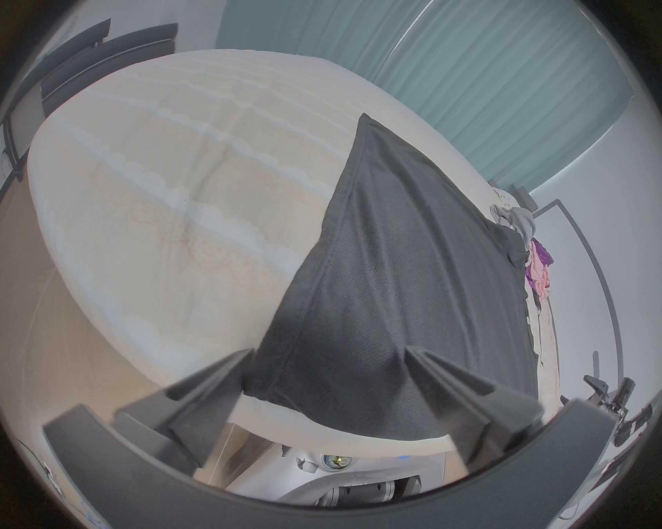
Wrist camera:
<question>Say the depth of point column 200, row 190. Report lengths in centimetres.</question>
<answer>9.9</answer>
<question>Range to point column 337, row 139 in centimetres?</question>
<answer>20.1</answer>
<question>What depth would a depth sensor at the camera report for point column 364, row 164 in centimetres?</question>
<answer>19.1</answer>
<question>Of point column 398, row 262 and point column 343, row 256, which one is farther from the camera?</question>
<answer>point column 398, row 262</answer>
